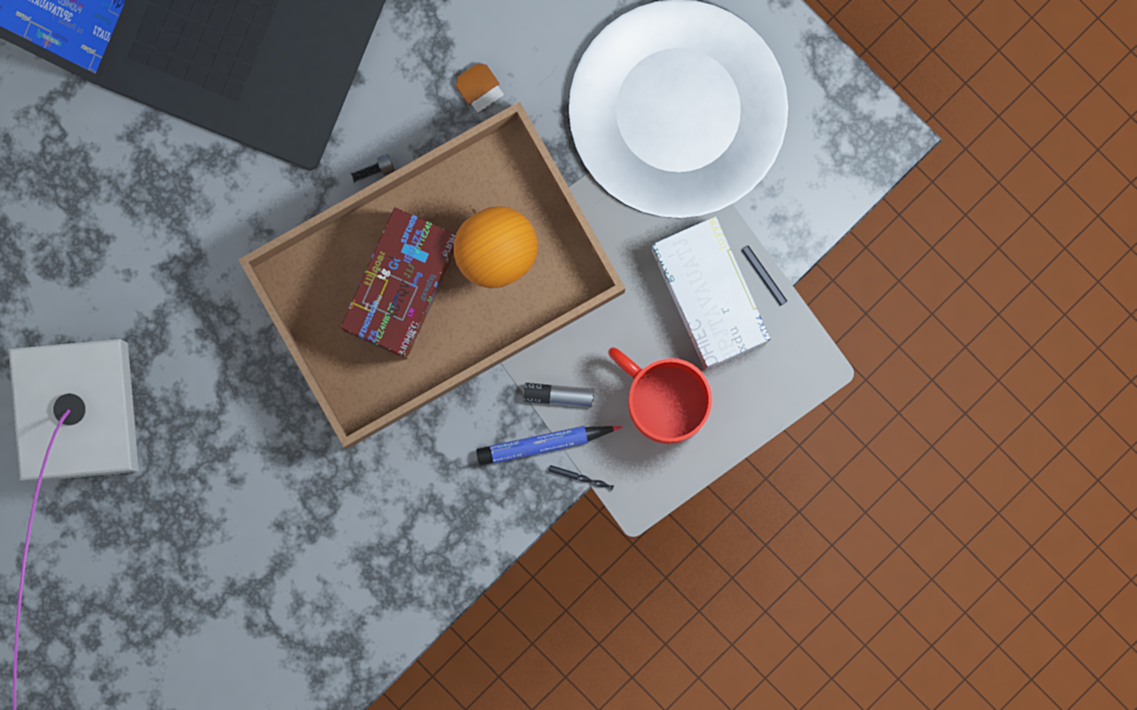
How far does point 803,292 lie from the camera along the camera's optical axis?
521.5 cm

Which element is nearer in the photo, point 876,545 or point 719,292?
point 719,292

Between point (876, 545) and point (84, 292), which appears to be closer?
point (84, 292)

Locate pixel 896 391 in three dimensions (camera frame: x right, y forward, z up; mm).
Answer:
(378, 5210, -42)

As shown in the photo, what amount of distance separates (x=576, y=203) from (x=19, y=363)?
0.538m

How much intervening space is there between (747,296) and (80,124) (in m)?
0.655

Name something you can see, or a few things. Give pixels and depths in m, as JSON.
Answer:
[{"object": "box", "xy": [400, 283], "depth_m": 4.193}]

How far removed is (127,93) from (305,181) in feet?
0.613

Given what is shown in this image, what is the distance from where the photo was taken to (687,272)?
4.195 m

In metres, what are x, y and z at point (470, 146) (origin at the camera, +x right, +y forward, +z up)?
(-0.093, 4.274, 0.197)

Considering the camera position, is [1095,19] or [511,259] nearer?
[511,259]

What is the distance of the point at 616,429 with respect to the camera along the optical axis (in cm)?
425.3

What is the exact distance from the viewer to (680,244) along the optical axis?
4197 millimetres

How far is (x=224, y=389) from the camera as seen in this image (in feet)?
14.002

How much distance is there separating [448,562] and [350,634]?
0.374ft

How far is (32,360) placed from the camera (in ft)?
13.766

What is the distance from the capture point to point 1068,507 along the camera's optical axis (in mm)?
5203

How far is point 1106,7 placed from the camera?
523.0cm
